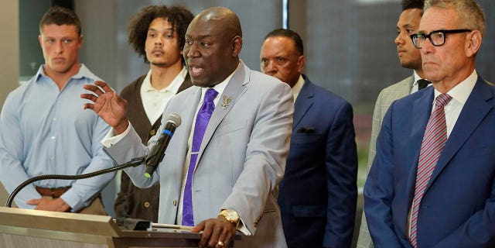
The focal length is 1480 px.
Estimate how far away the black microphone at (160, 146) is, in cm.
540.8
